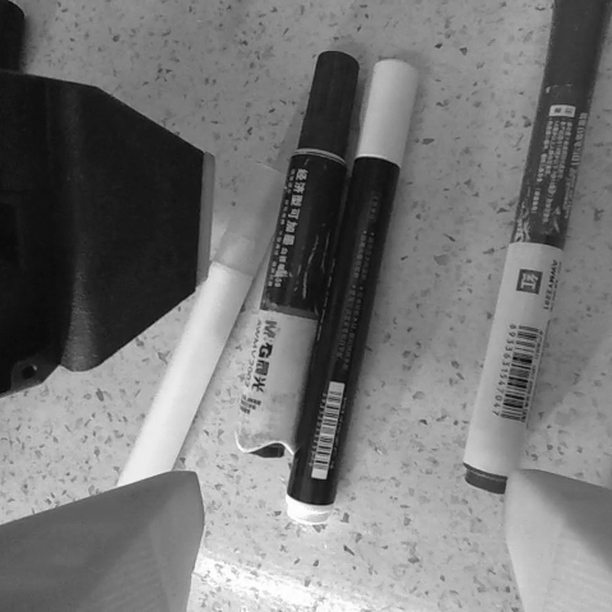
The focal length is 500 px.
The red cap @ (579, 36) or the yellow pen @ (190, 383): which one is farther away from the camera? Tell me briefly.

the yellow pen

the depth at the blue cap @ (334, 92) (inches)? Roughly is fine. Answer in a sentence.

I'd say 6 in.

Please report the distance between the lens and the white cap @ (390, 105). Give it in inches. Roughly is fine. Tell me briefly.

Depth: 6 in.

